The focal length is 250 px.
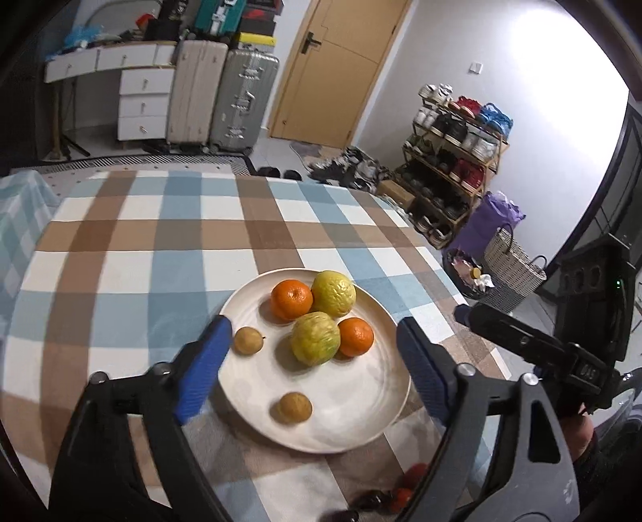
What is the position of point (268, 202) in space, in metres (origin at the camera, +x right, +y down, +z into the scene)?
(-0.080, -0.085, 0.419)

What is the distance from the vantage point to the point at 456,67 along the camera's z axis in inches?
53.00

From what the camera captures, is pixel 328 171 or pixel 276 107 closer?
pixel 328 171

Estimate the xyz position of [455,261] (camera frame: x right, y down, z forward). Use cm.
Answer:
(58.1, 4.1, 90.3)

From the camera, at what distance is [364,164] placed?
2.035m

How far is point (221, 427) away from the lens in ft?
0.504

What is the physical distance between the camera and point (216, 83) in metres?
1.178

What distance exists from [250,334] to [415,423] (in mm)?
199

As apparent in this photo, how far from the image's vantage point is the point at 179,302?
226mm

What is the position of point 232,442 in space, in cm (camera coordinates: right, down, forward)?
(-6.7, 15.5, 14.7)

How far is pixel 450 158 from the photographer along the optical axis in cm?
141.5

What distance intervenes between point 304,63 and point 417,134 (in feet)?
3.756

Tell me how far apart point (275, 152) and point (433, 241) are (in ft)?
4.514

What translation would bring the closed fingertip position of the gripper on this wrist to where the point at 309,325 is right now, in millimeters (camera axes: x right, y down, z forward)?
(-4, 29, 75)

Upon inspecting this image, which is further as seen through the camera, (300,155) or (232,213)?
(300,155)

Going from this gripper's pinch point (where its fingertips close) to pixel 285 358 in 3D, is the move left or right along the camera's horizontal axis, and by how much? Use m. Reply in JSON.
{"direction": "left", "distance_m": 0.028}

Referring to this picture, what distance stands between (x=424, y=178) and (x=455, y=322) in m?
1.570

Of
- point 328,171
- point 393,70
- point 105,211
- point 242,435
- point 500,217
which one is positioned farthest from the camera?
point 393,70

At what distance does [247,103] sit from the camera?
4.421ft

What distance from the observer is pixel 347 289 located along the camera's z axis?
0.253 meters

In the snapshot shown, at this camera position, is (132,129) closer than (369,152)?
Yes

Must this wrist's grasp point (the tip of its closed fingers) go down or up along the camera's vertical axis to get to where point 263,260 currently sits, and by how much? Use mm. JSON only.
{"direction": "up", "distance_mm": 23}

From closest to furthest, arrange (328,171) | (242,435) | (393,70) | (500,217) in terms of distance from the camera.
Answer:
1. (242,435)
2. (500,217)
3. (328,171)
4. (393,70)

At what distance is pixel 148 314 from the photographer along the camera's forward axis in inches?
7.91

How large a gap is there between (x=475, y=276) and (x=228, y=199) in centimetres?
82.0

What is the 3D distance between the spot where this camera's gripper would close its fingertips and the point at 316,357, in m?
0.086

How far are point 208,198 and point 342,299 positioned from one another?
0.892ft
